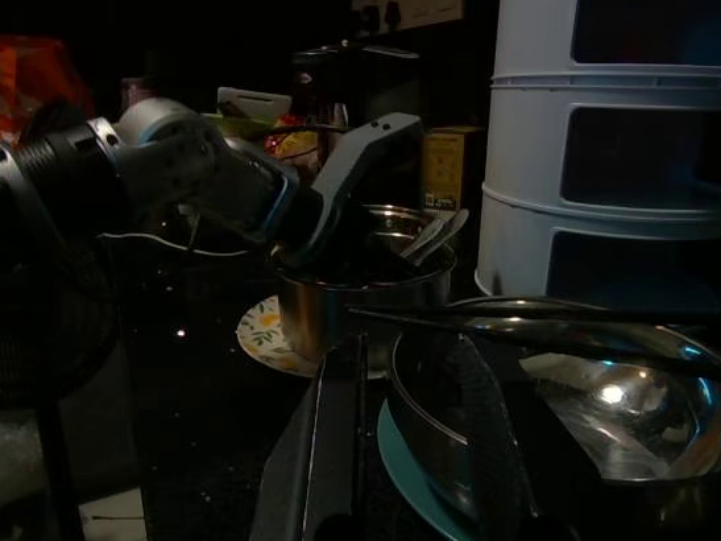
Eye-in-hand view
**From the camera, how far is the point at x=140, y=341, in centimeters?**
46.9 centimetres

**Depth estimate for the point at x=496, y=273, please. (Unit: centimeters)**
50.6 centimetres

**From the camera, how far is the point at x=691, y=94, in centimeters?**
38.8 centimetres

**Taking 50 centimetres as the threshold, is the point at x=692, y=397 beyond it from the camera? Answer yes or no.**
No

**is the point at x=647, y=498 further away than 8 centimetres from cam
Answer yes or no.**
Yes

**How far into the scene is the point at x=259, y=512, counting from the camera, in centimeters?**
7.1 centimetres

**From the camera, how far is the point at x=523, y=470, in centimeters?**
7.0 centimetres

